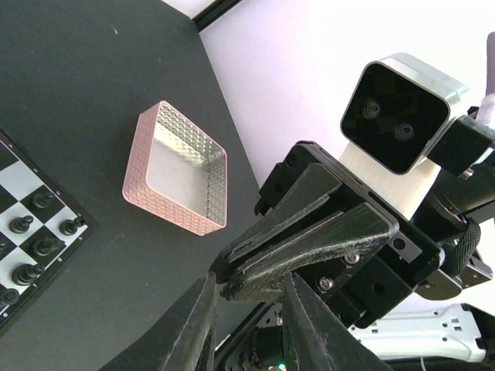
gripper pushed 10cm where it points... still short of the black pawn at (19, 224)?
Yep.
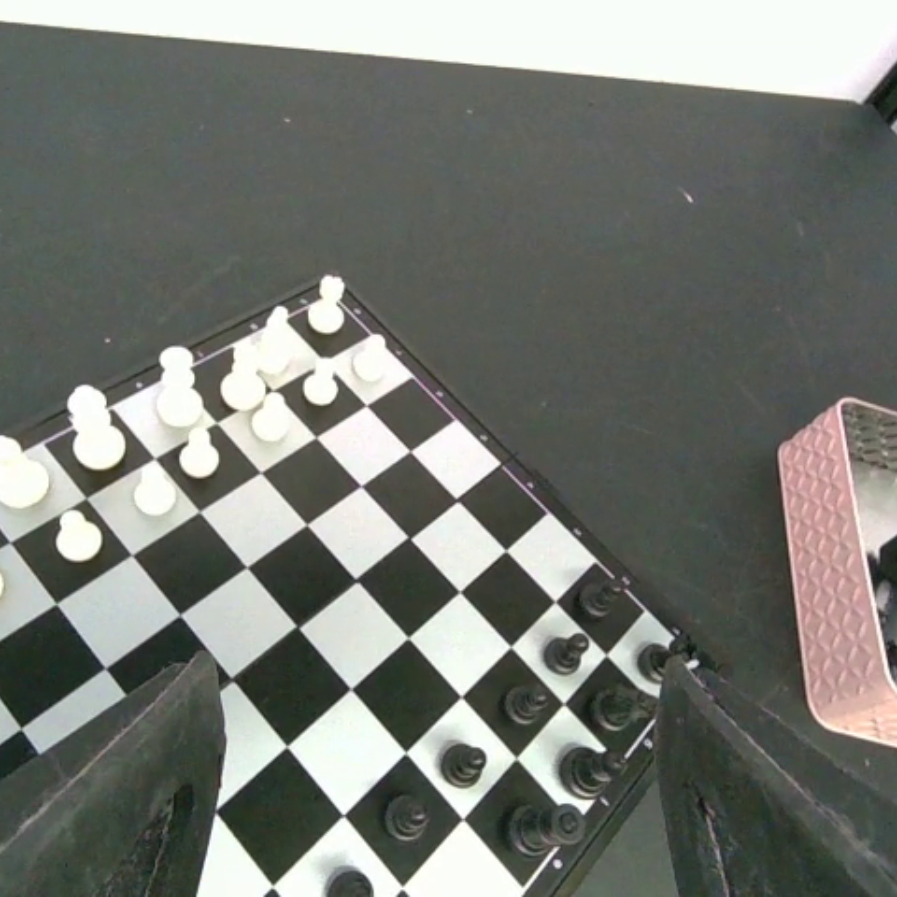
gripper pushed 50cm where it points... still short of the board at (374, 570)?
Nope.
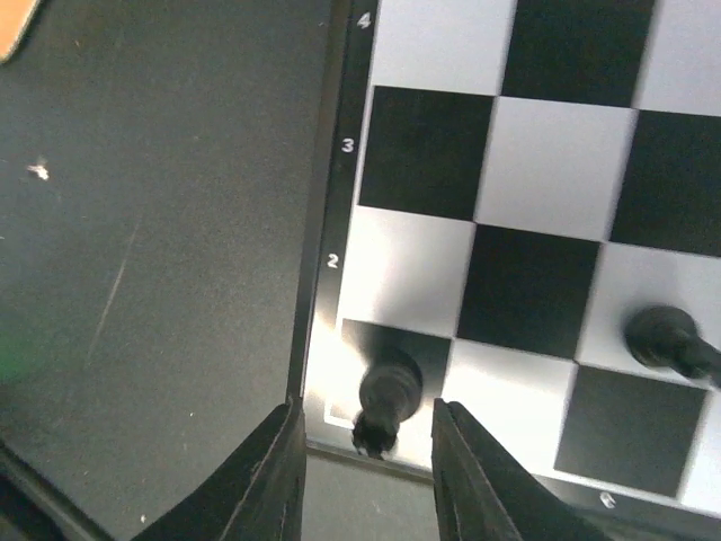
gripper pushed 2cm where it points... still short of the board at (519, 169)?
Yep.
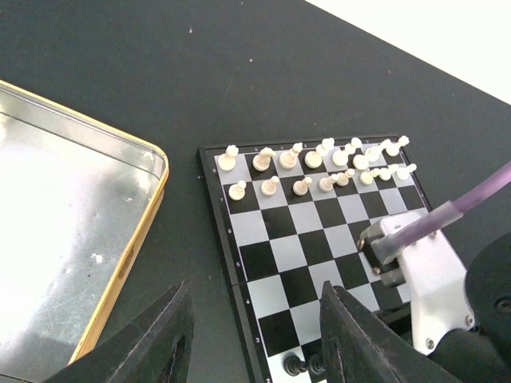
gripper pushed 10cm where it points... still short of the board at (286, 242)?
Yep.
